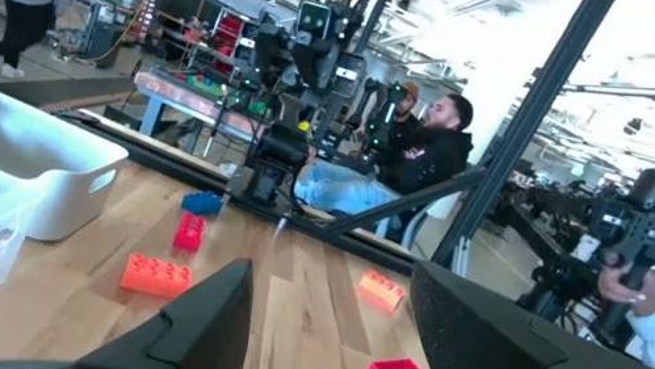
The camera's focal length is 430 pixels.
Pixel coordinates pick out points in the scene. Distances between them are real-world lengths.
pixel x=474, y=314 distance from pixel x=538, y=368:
0.017 m
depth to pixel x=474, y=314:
0.078 m
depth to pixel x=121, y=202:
0.551 m
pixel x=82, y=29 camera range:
4.330 m
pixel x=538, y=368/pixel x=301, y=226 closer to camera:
pixel x=538, y=368
